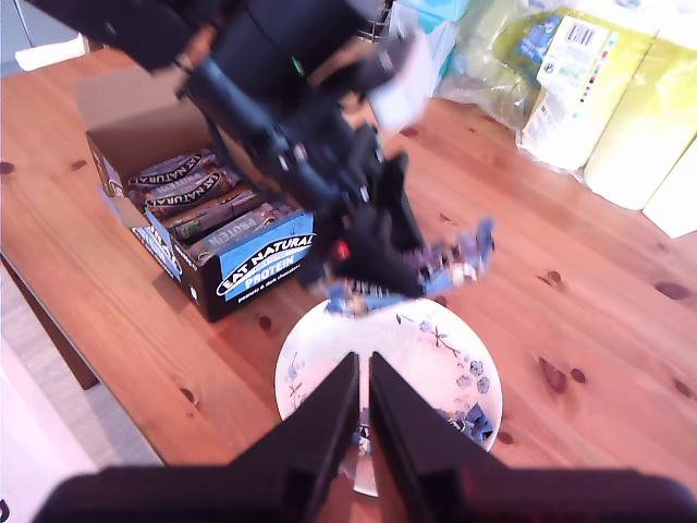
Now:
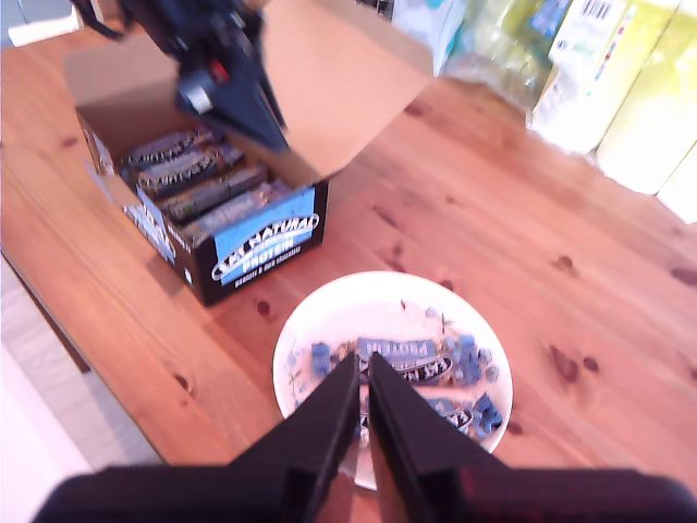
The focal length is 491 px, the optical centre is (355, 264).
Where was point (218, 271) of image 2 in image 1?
[222, 288]
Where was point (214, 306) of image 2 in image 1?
[218, 322]
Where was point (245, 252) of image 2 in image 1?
[248, 269]
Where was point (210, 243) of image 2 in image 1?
[216, 261]
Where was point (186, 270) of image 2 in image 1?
[192, 287]
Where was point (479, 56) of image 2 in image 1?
[471, 77]
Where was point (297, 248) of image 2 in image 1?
[297, 265]
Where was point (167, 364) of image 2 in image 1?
[173, 378]
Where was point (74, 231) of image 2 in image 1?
[84, 251]
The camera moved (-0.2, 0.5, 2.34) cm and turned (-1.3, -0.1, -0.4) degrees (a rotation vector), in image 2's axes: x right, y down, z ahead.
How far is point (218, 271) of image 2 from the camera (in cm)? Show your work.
In image 1: (222, 288)
Lens distortion: small
Without the rotation = (222, 288) rotated by (1.3, 0.1, 0.4) degrees = (223, 276)
Disparity in x = 223 - 218 = 5 px, too small to triangulate
Depth ≈ 43.0 cm
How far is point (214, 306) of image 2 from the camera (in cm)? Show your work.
In image 1: (218, 322)
Lens distortion: small
Without the rotation = (218, 322) rotated by (1.3, 0.1, 0.4) degrees = (219, 310)
Disparity in x = 219 - 214 = 5 px, too small to triangulate
Depth ≈ 46.1 cm
